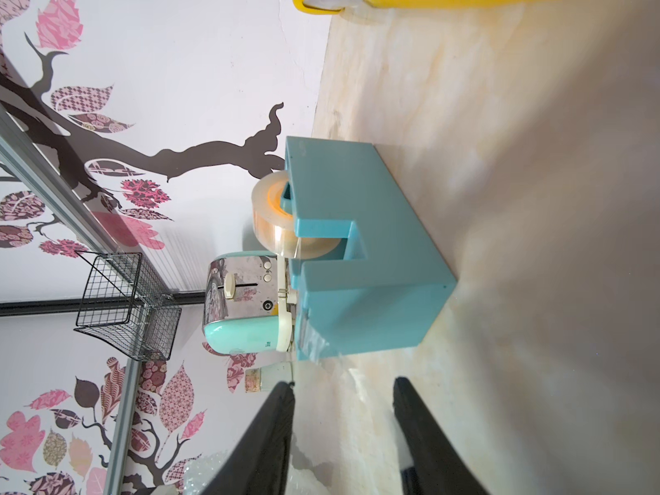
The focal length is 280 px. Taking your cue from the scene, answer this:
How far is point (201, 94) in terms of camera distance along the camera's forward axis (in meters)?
0.414

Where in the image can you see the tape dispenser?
(362, 258)

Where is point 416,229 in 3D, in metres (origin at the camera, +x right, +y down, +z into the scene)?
(0.039, -0.008, 0.123)

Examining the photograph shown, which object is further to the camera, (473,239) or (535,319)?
(473,239)

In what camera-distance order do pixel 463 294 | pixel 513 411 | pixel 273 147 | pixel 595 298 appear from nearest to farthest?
pixel 595 298
pixel 513 411
pixel 463 294
pixel 273 147

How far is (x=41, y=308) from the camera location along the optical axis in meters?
0.890

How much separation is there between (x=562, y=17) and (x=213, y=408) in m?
1.047

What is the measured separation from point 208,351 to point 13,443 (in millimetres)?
476

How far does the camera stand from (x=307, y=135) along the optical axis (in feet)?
1.585

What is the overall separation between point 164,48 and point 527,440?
487 mm

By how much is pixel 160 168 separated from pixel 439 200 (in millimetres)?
557

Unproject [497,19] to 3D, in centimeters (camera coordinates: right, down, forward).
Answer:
(5.3, -6.7, 8.3)

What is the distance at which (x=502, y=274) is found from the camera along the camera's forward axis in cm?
8.5

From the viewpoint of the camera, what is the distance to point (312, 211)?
12.2 centimetres

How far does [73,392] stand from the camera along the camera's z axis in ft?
2.729

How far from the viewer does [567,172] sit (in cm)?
6.4

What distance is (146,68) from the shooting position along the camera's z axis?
38.1 cm

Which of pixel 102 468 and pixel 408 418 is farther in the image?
pixel 102 468
